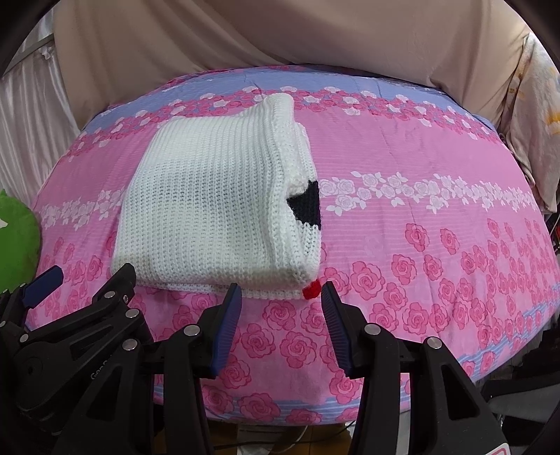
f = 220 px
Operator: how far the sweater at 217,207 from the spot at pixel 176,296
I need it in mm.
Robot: I get 106 millimeters.
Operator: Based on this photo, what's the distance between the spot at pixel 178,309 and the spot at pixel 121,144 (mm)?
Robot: Somewhere around 409 millimeters.
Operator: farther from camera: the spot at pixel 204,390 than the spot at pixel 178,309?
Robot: no
